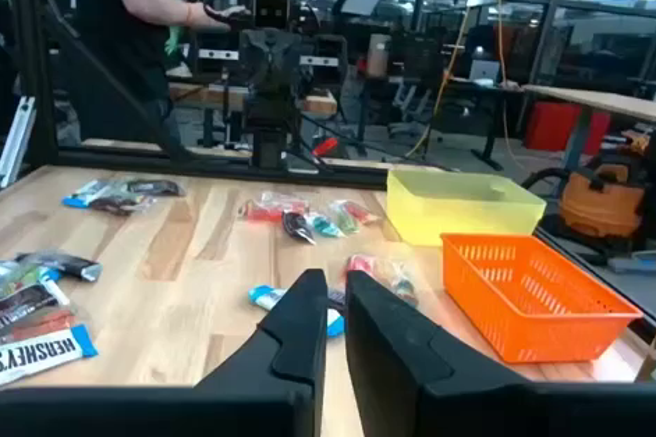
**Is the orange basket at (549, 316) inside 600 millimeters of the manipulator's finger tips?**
Yes.

